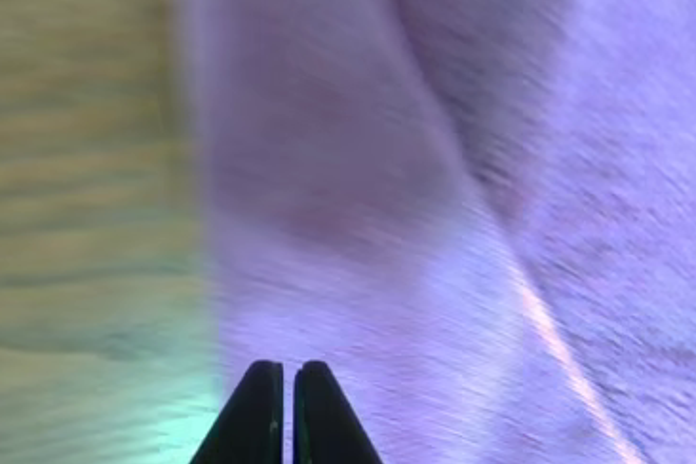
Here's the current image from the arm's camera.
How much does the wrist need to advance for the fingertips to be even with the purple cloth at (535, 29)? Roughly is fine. roughly 8 centimeters
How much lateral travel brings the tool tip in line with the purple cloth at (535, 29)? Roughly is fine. 6 centimeters right
